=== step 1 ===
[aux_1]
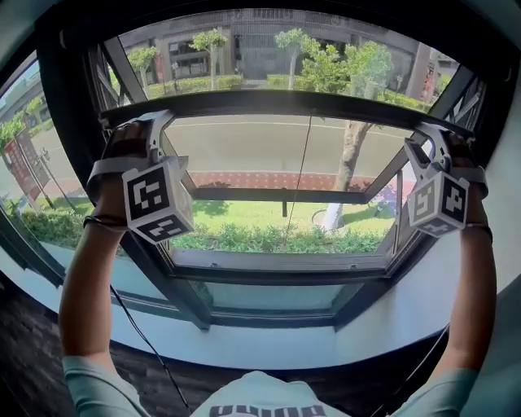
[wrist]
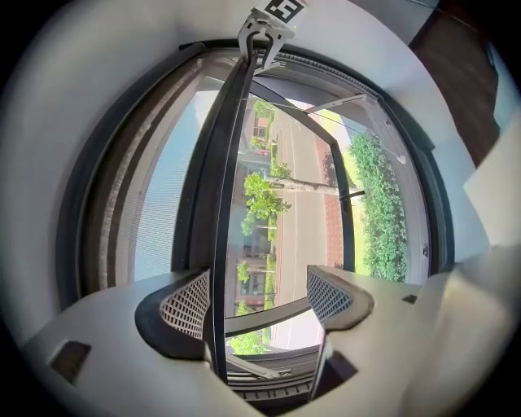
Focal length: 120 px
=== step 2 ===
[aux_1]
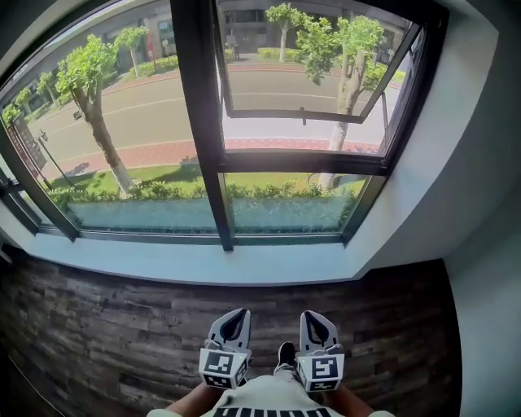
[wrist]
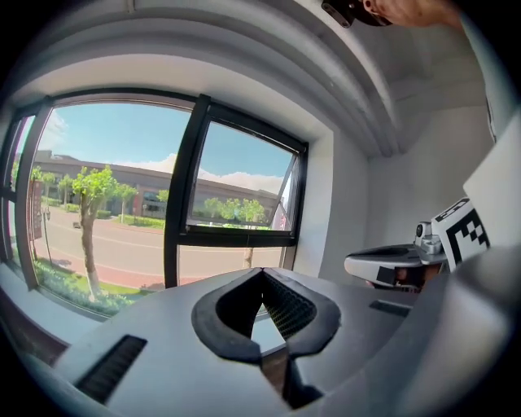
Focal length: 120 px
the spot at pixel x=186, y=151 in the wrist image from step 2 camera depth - 0.575 m.
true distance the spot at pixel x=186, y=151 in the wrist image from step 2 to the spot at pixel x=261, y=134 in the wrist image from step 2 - 0.540 m.
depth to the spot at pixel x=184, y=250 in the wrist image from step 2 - 0.685 m.
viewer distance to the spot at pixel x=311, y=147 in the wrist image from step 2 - 0.966 m.
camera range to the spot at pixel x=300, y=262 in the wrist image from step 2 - 0.922 m.
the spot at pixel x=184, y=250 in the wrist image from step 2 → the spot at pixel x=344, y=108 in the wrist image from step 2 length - 1.566 m.
